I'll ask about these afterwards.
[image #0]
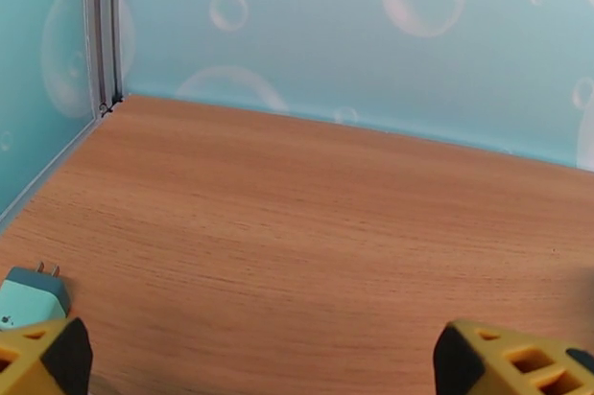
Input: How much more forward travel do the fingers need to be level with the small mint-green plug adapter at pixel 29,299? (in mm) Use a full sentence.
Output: The forward offset of the small mint-green plug adapter at pixel 29,299 from the gripper's fingertips along the gripper's pointing direction is 76 mm.
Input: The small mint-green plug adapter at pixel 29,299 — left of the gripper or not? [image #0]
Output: yes
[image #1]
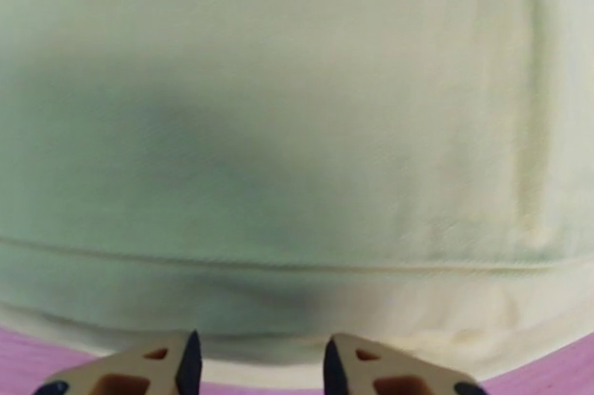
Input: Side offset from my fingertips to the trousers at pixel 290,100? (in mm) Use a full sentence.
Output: The lateral move that lines the hand up with the trousers at pixel 290,100 is 3 mm to the right.
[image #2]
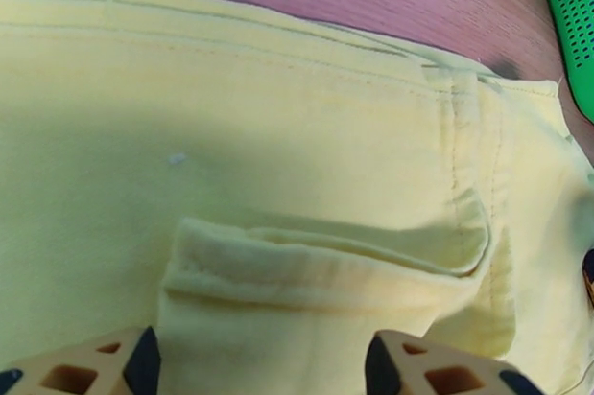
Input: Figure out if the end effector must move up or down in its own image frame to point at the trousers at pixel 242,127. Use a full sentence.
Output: In the camera picture, the vertical way to aim at the trousers at pixel 242,127 is up.
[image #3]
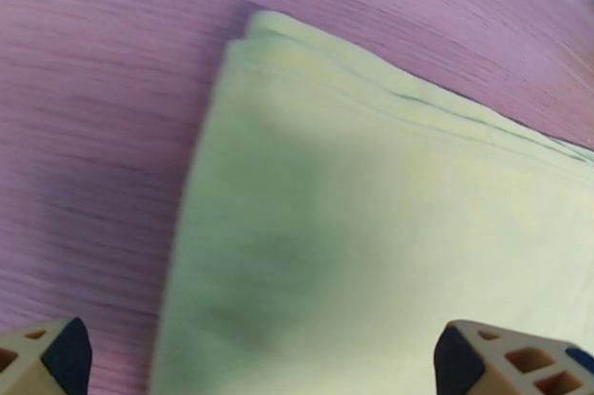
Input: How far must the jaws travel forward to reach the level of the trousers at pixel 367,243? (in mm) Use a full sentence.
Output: Ignoring sideways offset, the trousers at pixel 367,243 are ahead of the fingertips along the gripper's axis by 63 mm.
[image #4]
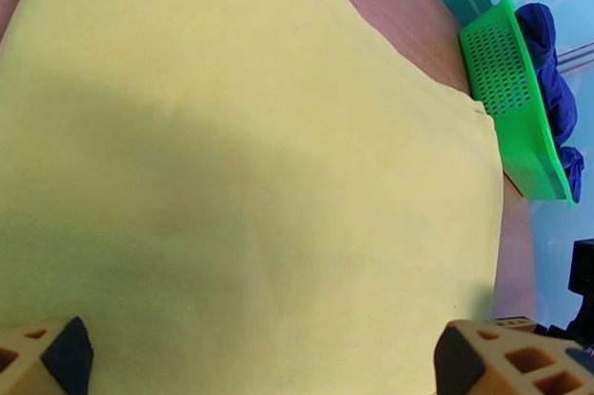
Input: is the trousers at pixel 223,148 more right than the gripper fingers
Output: no
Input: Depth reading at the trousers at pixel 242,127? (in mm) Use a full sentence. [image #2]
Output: The distance from the camera to the trousers at pixel 242,127 is 134 mm.
